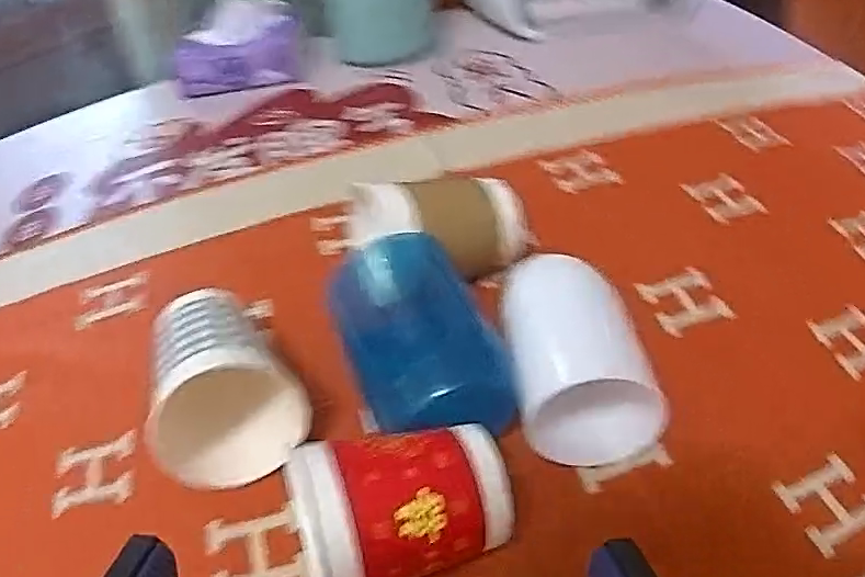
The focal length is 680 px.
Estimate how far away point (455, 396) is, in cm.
28.9
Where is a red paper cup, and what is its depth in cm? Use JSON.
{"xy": [402, 513], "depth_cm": 24.3}
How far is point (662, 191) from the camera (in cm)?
44.8
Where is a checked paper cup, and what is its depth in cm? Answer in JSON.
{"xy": [220, 388], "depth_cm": 29.9}
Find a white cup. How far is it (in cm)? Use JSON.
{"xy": [577, 359], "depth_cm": 27.5}
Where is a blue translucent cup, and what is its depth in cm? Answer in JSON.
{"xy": [420, 338], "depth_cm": 30.3}
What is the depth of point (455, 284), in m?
0.327
